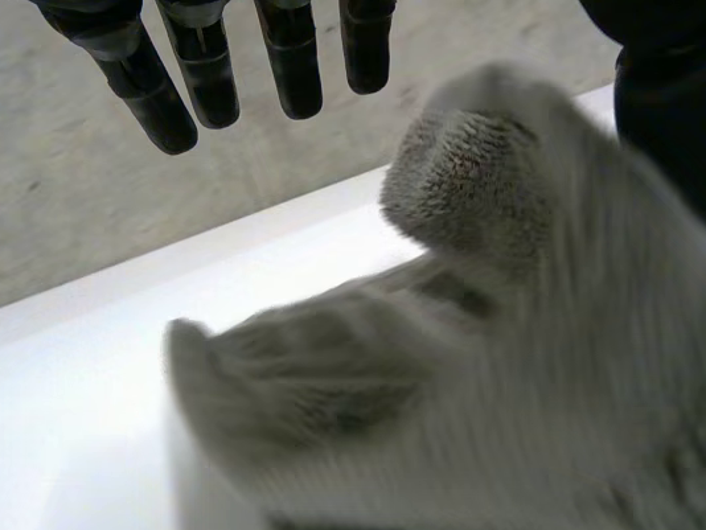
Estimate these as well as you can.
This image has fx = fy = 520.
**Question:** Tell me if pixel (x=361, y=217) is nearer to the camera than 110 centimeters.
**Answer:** yes

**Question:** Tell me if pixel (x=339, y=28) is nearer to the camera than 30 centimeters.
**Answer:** no

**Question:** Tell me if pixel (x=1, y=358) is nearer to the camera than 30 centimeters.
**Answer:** no

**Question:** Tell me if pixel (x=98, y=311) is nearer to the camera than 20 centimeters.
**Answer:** no

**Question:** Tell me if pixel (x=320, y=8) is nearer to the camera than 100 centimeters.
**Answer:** yes

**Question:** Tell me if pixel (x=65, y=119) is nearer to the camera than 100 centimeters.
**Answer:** yes

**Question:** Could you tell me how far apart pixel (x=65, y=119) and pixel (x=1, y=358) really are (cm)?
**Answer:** 25.3

